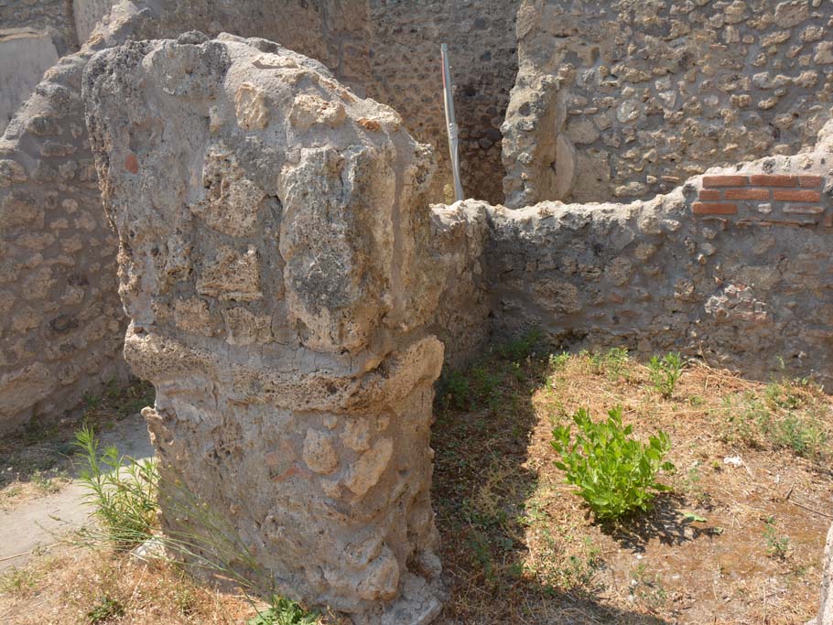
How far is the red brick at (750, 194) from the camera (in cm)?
450.6
